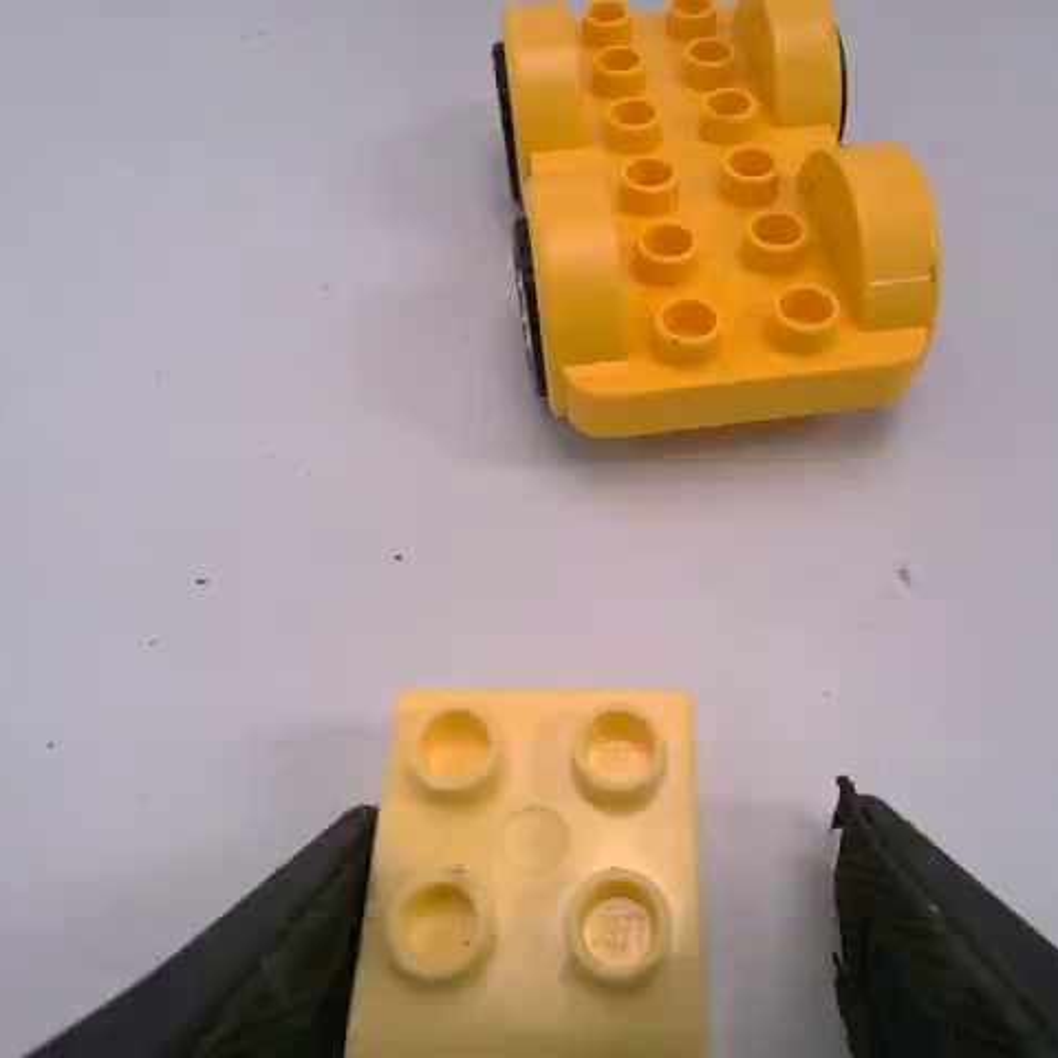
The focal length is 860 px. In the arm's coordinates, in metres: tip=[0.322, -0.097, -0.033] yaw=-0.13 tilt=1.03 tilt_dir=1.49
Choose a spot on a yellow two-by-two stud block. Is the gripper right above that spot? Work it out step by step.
Yellow two-by-two stud block: pixel (536, 871)
Spot straight below the gripper: (616, 849)
Offset right in the image ≈ -0.006 m
Offset up in the image ≈ -0.006 m
Image right, in the arm's axes = (cos(yaw), sin(yaw)) = (cos(-0.13), sin(-0.13)) = (0.992, -0.130)
Image up, in the arm's axes = (-sin(yaw), cos(yaw)) = (0.130, 0.992)
Move = offset right · image right + offset up · image up = -0.006 · (0.992, -0.130) + (-0.006) · (0.130, 0.992) = (-0.007, -0.005) m
New position = tip + move = (0.322, -0.097) + (-0.007, -0.005) = (0.315, -0.102) m
Length of the move = √((-0.007)² + (-0.005)²) = 0.009 m
Lined up (within 0.02 m)? 0.009 < 0.02, so yes
